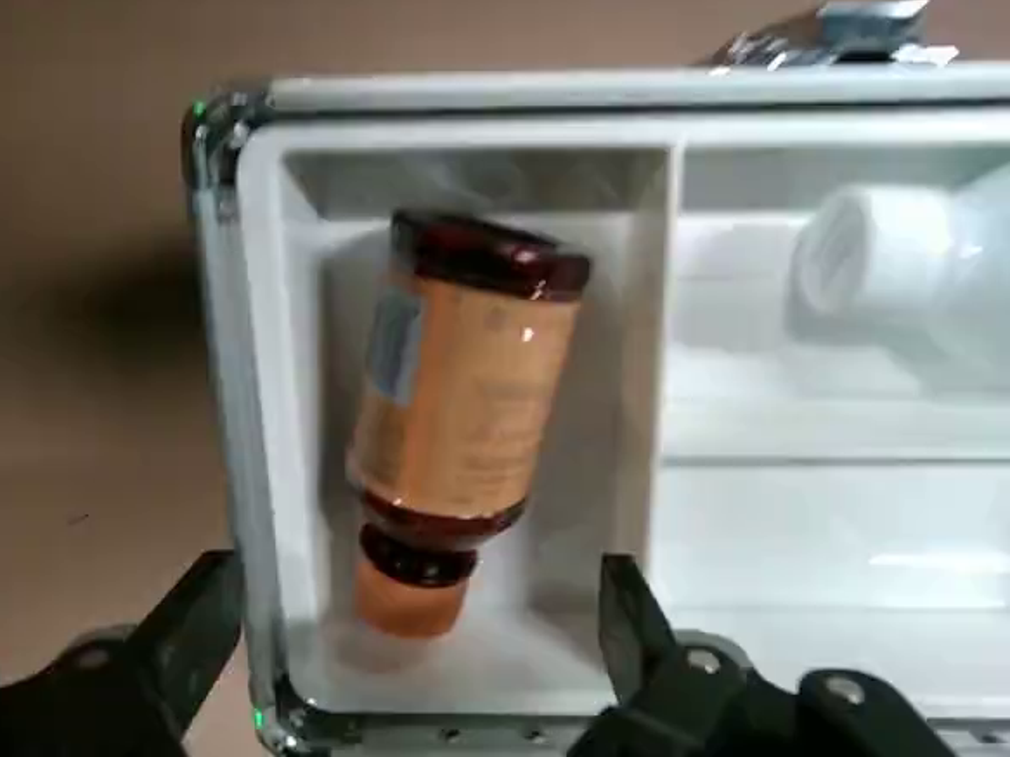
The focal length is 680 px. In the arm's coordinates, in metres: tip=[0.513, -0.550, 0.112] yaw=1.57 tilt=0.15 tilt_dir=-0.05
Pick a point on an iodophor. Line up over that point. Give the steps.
Iodophor: pixel (466, 394)
Going straight down, the gripper lands at: (423, 568)
Offset right in the picture ≈ 0.011 m
Offset up in the picture ≈ 0.046 m
Picture right, in the arm's axes = (cos(yaw), sin(yaw)) = (cos(1.57), sin(1.57)) = (0.001, 1.000)
Picture up, in the arm's axes = (-sin(yaw), cos(yaw)) = (-1.000, 0.001)
Move = offset right × picture right + offset up × picture up = 0.011 × (0.001, 1.000) + 0.046 × (-1.000, 0.001) = (-0.046, 0.011) m
Goal = tip + move = (0.513, -0.550) + (-0.046, 0.011) = (0.467, -0.539) m
Length of the move = √((-0.046)² + 0.011²) = 0.047 m
Lined up before moving (within 0.02 m)? 0.047 ≥ 0.02, so no
